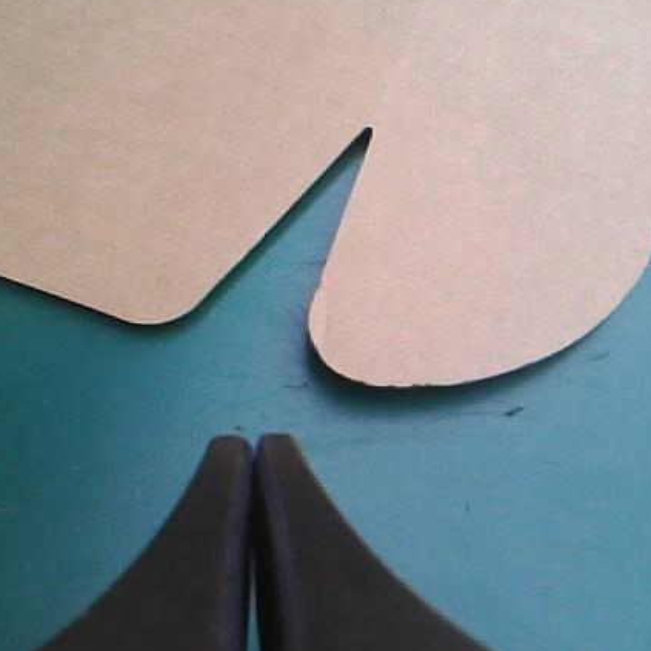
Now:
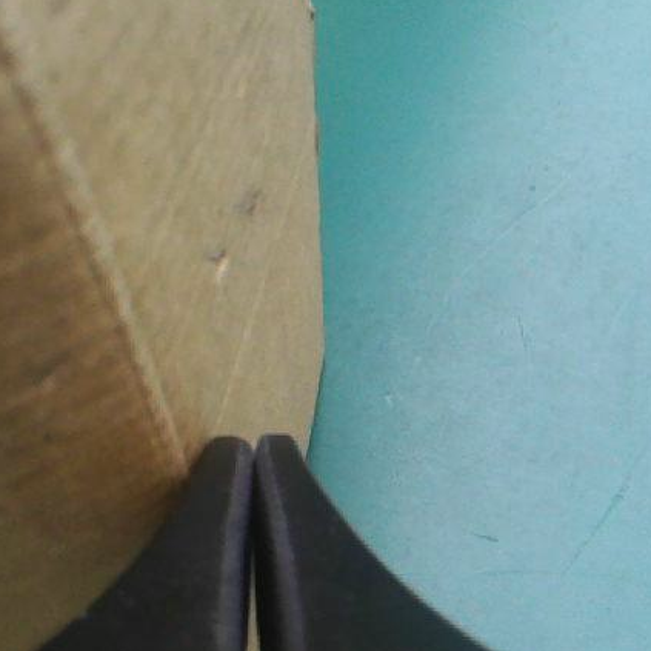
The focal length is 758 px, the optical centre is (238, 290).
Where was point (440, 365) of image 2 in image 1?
out of view
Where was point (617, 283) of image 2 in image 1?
out of view
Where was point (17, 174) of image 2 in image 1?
out of view
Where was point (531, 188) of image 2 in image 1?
out of view
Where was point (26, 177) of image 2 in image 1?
out of view
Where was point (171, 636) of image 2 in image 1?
on the gripper
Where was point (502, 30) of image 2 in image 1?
out of view
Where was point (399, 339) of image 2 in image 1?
out of view
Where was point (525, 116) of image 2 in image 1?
out of view
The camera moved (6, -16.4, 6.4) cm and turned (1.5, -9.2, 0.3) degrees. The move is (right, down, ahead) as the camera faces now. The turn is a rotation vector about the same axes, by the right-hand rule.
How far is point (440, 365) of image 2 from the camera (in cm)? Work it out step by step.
Match in image 1: out of view, so can't triangulate
Estimated depth ≈ 24.5 cm
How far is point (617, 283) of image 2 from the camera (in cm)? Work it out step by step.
Match in image 1: out of view, so can't triangulate
Estimated depth ≈ 24.9 cm
